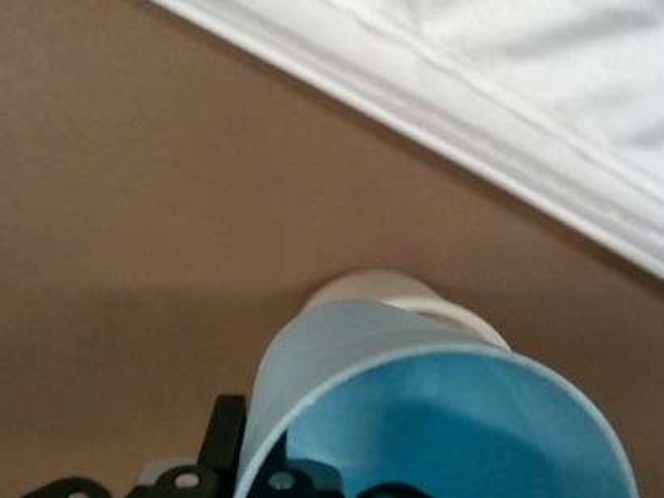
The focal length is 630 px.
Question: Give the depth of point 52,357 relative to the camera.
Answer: 318 millimetres

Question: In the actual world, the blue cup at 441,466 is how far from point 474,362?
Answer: 34 millimetres

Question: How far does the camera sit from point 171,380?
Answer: 326 millimetres

